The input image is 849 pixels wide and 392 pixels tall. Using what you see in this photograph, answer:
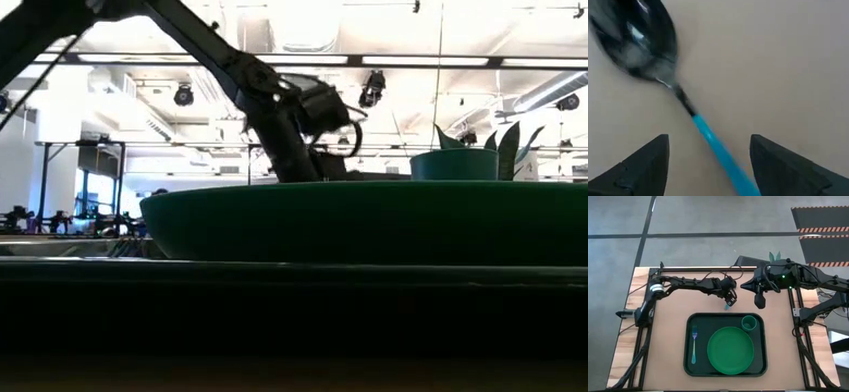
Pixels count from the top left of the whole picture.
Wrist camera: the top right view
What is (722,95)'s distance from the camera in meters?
0.14

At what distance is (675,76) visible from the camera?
0.435 ft

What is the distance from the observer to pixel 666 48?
122 mm

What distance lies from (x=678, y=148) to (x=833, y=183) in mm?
83

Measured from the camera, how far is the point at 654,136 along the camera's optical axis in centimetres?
12.5

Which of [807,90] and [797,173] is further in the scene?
[807,90]

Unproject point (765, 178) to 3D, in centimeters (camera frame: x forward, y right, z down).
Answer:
(8.9, 1.8, 3.2)

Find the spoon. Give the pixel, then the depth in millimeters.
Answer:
(674, 89), 130 millimeters

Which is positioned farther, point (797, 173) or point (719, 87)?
point (719, 87)

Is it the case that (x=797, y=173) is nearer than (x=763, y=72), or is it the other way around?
(x=797, y=173)

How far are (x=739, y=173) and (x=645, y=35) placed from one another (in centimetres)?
9.4

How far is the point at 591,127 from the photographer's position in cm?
11.8

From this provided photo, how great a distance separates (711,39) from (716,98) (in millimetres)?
39

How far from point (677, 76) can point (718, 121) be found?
3.7 centimetres

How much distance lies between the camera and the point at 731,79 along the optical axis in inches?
5.58

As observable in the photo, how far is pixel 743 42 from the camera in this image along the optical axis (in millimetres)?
149

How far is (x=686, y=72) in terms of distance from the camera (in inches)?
5.37

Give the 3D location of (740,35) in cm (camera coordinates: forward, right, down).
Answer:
(14.9, 1.4, -4.1)
